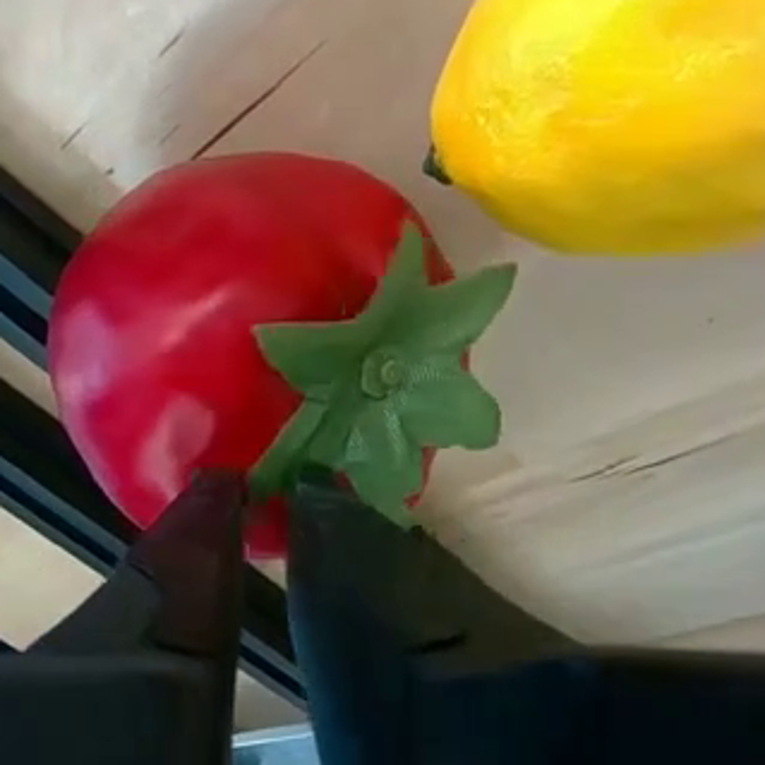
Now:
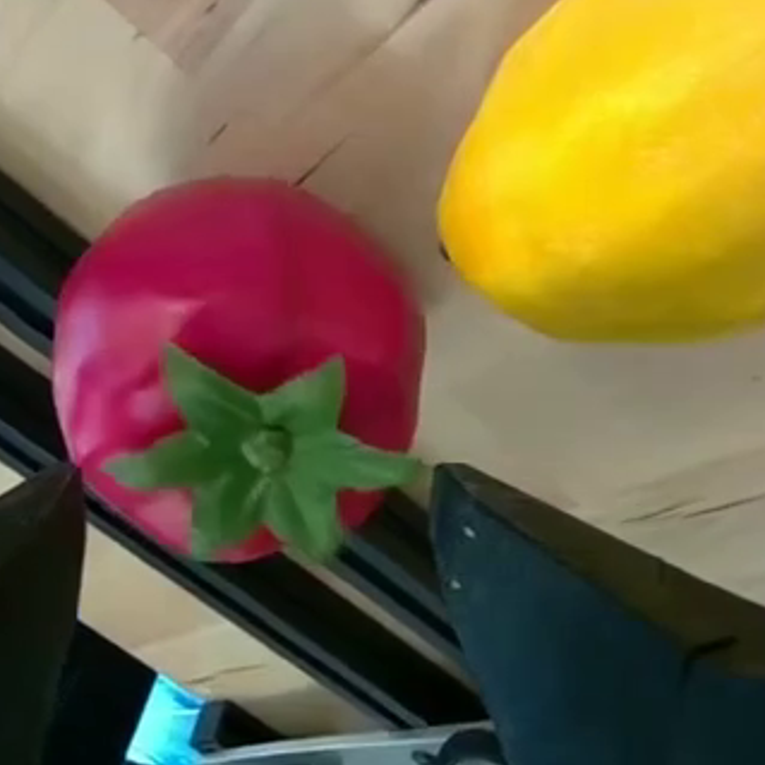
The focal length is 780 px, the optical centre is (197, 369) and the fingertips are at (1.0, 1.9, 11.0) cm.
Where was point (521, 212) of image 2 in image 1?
[554, 85]
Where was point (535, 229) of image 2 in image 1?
[571, 103]
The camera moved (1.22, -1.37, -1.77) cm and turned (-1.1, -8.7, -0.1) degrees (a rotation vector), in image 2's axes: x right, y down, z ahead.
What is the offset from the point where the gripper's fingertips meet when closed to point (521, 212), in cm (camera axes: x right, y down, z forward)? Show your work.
Same point in image 1: (554, 85)
Lens distortion: small
Corrected for the turn = (554, 85) rotated by (1.1, 8.7, 0.1) degrees = (713, 43)
Parallax in x = 713 − 521 = 192 px
Pixels from centre = 713 − 197 = 516 px
Depth = (focal length × move right − pixels from centre × move ahead) ÷ parallax = (780 × 1.22 − 516 × (-1.77)) ÷ 192 = (951.6 − (-913.32)) ÷ 192 = 1864.92 ÷ 192 = 9.7 cm
Right of the camera = (x − centre x) × depth ÷ focal length = (521 − 197) × 9.7 ÷ 780 = 4.0 cm
Down from the camera = (y − centre y) × depth ÷ focal length = (212 − 369) × 9.7 ÷ 780 = -2.0 cm
Offset = (right, down, depth) − fingertips = (4.0, -2.0, 9.7) − (1.0, 1.9, 11.0) = (3.0, -3.9, -1.3) cm
Would the fingertips close on that exact spot? no
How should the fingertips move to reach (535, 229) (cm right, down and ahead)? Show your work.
Same point in image 1: (571, 103)
Lens distortion: small
Corrected for the turn = (571, 103) rotated by (1.1, 8.7, 0.1) degrees = (733, 62)
Parallax in x = 733 − 535 = 198 px
Pixels from centre = 733 − 197 = 536 px
Depth = (focal length × move right − pixels from centre × move ahead) ÷ parallax = (780 × 1.22 − 536 × (-1.77)) ÷ 198 = (951.6 − (-948.72)) ÷ 198 = 1900.32 ÷ 198 = 9.6 cm
Right of the camera = (x − centre x) × depth ÷ focal length = (535 − 197) × 9.6 ÷ 780 = 4.2 cm
Down from the camera = (y − centre y) × depth ÷ focal length = (229 − 369) × 9.6 ÷ 780 = -1.7 cm
Offset = (right, down, depth) − fingertips = (4.2, -1.7, 9.6) − (1.0, 1.9, 11.0) = (3.2, -3.6, -1.4) cm
Would the fingertips close on that exact spot? no
